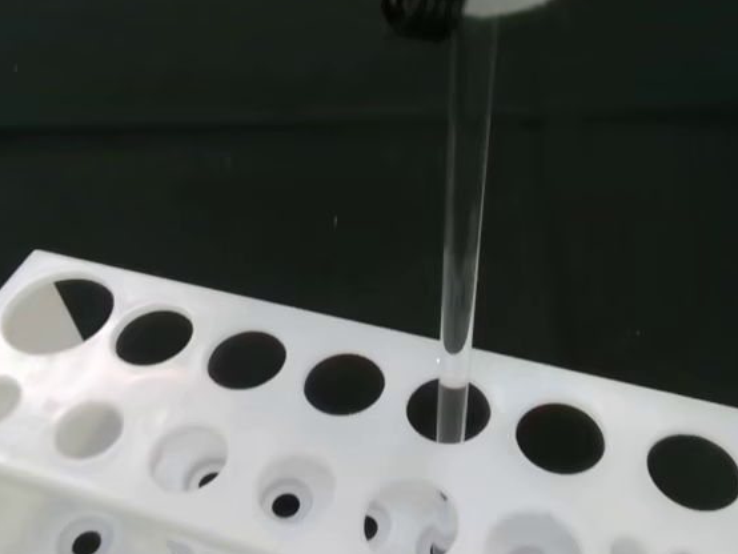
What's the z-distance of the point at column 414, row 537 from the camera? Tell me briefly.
Its depth is about 0.269 m.

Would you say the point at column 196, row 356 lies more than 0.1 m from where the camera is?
yes

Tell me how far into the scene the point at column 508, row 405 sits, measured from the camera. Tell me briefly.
About 0.207 m from the camera.

